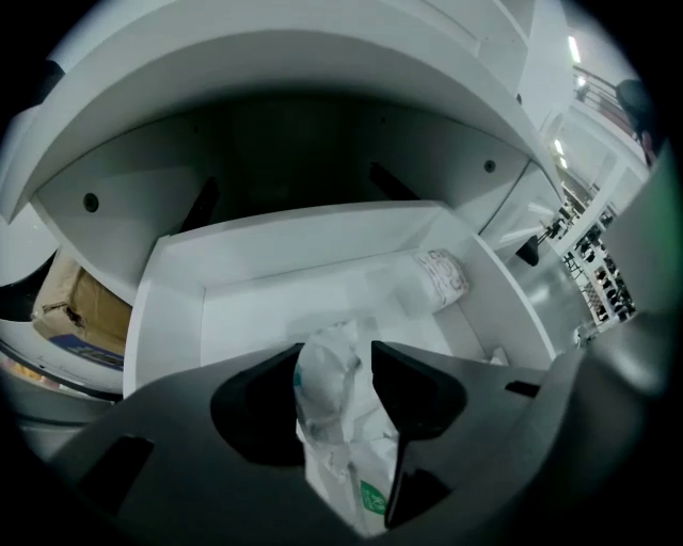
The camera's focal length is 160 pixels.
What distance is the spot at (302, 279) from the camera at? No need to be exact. 0.19 meters
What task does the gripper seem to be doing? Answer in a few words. Moving an item into or out of a drawer
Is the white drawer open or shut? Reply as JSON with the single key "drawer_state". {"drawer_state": "open"}
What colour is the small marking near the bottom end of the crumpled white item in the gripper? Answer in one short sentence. The marking is green.
